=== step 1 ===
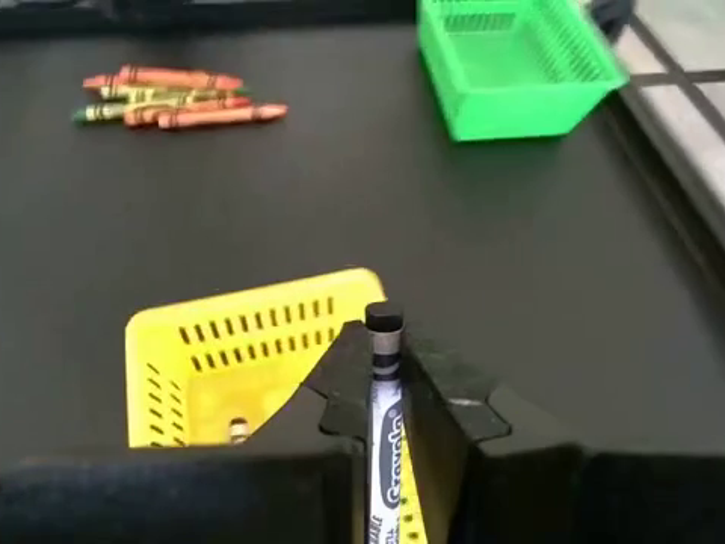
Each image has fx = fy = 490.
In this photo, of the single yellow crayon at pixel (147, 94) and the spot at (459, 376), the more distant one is the single yellow crayon at pixel (147, 94).
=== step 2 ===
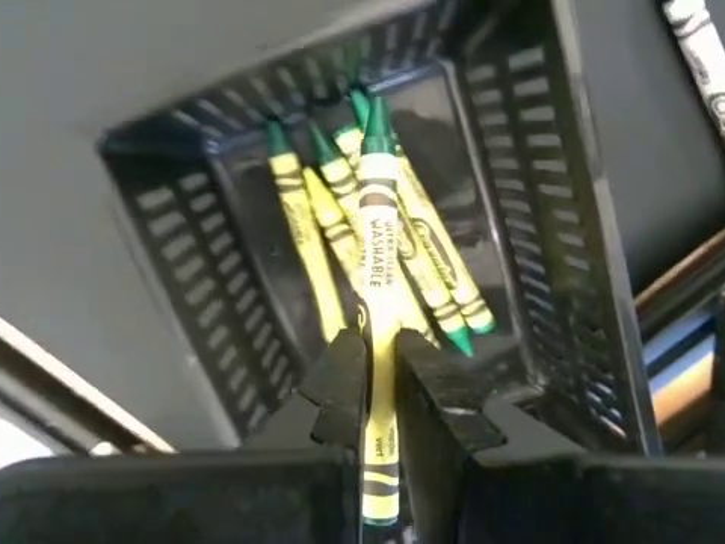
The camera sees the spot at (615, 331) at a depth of 128 millimeters.
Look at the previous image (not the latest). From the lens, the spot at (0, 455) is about 227 millimeters away.
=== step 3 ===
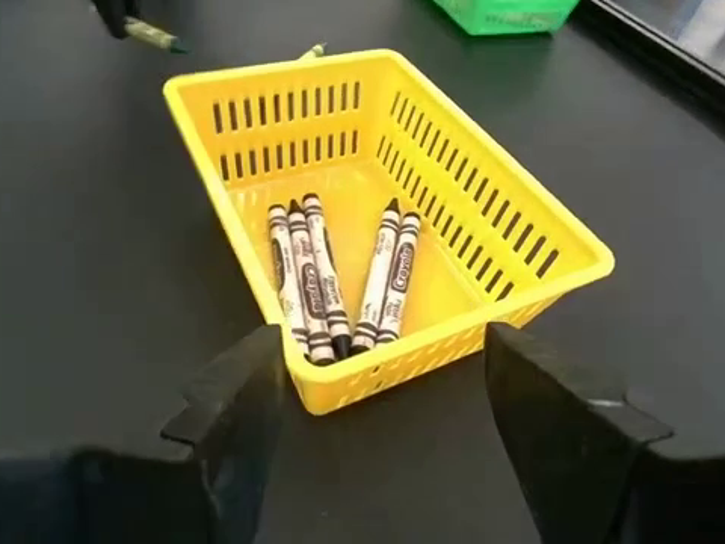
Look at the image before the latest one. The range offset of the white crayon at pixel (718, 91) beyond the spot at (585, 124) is 47 millimeters.
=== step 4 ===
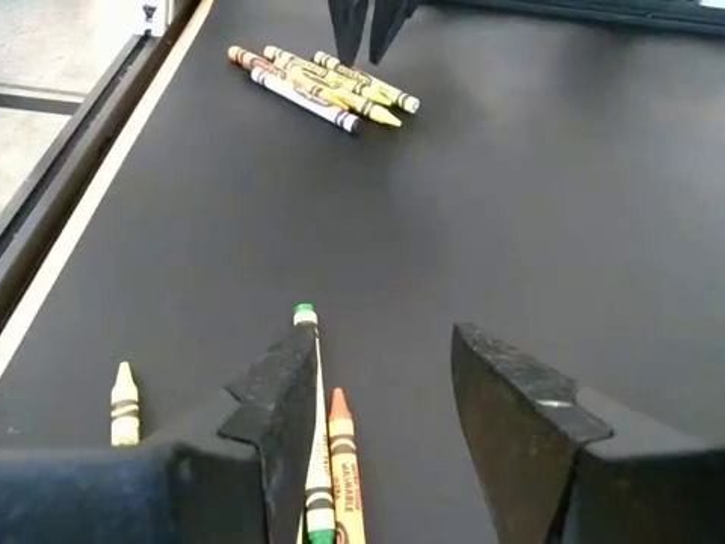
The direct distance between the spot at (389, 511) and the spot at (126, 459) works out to 139 millimeters.
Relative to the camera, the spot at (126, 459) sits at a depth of 34 millimeters.
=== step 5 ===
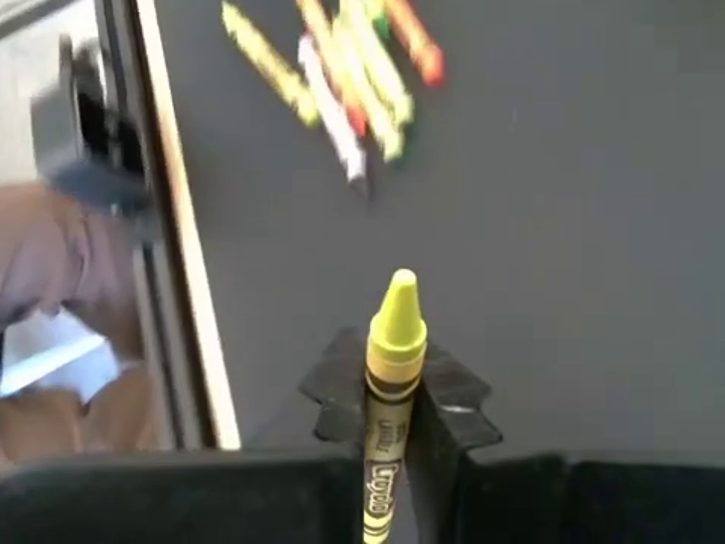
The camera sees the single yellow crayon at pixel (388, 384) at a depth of 86 millimeters.
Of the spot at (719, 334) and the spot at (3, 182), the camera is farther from the spot at (3, 182).
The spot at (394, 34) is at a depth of 247 millimeters.
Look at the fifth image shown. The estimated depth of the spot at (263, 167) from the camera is 248 millimeters.
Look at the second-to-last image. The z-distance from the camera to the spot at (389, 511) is 156 millimeters.
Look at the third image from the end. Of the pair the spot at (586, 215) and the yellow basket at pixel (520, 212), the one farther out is the spot at (586, 215).
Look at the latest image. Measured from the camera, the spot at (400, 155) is 233 millimeters away.
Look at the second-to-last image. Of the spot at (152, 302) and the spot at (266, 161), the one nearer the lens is the spot at (152, 302).
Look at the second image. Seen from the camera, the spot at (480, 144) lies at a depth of 158 millimeters.
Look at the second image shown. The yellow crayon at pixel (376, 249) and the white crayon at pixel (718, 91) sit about 127 millimeters from each other.
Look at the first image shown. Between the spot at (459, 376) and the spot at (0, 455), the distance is 250 millimeters.
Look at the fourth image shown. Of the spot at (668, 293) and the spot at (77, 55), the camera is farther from the spot at (77, 55).
